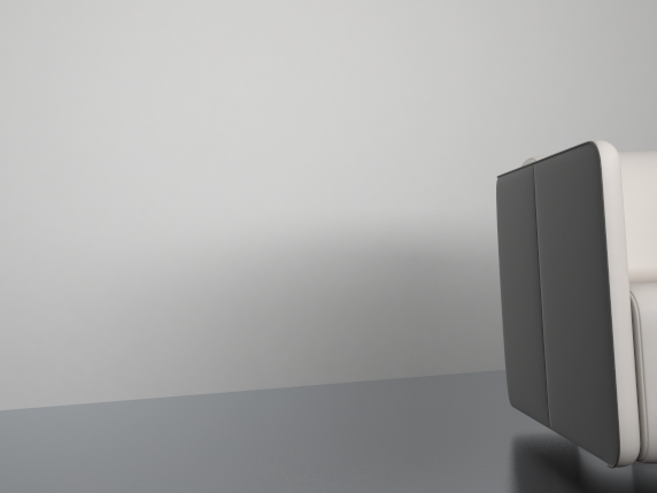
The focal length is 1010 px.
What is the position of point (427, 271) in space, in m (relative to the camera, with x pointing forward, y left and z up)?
(3.97, -0.38, -0.09)

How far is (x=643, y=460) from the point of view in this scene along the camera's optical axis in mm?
1973

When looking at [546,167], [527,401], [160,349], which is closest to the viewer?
[546,167]

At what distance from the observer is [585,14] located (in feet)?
14.4

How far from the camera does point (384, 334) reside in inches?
153

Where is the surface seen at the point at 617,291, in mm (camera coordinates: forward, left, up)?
(1935, -529, -79)

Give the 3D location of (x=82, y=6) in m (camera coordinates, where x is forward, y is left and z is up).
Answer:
(3.36, 0.84, 0.82)

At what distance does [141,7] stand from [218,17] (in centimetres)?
29

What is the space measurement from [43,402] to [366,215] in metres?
1.37

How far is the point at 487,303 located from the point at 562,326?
189 centimetres

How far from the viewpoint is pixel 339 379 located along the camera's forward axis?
3780mm

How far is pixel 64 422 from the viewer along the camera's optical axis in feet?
9.66

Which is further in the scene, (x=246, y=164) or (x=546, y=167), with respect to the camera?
(x=246, y=164)

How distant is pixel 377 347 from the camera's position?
386cm

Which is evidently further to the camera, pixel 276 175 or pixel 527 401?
pixel 276 175

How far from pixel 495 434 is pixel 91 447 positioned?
1.01 metres

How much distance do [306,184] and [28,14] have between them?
1.17 meters

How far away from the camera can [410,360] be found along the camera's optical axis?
12.9ft

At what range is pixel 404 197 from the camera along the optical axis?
394 centimetres

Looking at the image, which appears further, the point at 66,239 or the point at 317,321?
the point at 317,321

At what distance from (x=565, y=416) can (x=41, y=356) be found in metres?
1.77

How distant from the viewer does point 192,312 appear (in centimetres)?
352

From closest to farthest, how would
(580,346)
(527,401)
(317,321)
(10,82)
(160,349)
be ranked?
(580,346)
(527,401)
(10,82)
(160,349)
(317,321)
